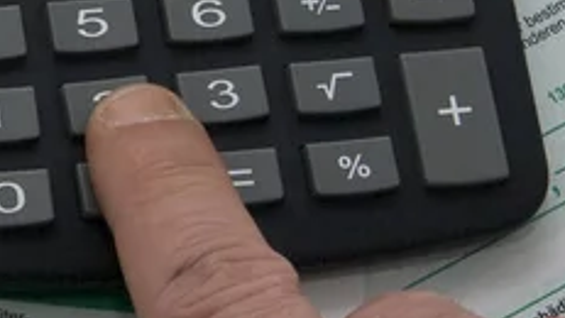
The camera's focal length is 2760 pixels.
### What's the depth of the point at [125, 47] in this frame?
18.5 inches

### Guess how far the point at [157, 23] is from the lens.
18.6 inches

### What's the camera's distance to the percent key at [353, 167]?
18.4 inches

